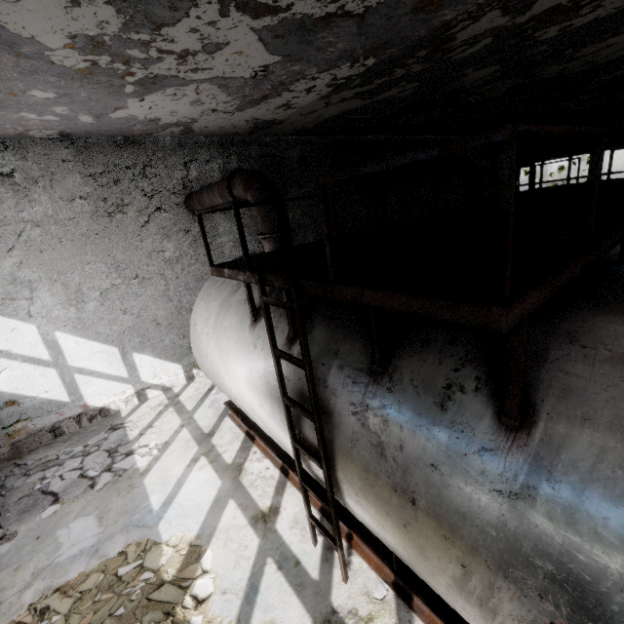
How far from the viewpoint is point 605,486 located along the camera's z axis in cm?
162

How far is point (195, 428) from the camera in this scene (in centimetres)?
748

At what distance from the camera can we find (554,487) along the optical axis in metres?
1.76

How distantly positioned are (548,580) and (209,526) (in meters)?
4.82

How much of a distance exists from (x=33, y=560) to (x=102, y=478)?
154 centimetres

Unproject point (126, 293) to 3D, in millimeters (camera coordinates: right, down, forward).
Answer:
(-4995, -485, 8391)

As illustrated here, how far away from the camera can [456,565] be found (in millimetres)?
2225

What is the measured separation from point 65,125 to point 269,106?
4.30 meters

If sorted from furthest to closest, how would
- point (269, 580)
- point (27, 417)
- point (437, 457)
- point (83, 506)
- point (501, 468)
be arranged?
1. point (27, 417)
2. point (83, 506)
3. point (269, 580)
4. point (437, 457)
5. point (501, 468)

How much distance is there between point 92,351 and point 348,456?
7.97m

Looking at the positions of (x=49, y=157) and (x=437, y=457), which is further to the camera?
(x=49, y=157)

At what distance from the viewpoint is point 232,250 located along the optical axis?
999 cm

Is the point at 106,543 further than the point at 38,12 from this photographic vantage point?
Yes

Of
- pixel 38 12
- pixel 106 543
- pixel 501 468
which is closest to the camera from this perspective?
pixel 501 468

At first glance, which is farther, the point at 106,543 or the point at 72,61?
the point at 106,543

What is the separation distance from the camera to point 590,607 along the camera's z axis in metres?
1.61

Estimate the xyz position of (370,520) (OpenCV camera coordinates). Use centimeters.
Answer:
(57, 203, 304)

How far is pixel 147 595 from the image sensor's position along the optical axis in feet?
13.2

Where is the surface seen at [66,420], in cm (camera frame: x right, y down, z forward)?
(-632, 280, 804)

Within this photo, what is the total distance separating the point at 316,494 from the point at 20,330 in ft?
25.8

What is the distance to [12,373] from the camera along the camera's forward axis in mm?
7250

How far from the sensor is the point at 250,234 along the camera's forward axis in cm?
1027

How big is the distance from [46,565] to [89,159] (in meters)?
8.10
